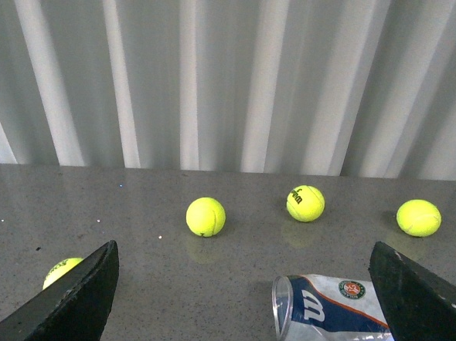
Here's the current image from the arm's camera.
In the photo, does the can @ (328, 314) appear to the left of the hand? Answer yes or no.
no
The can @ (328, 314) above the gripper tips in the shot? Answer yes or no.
no
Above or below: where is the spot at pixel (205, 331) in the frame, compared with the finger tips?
below
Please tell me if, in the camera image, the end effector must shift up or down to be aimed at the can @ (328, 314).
down
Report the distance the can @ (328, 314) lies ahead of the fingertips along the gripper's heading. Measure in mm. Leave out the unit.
138
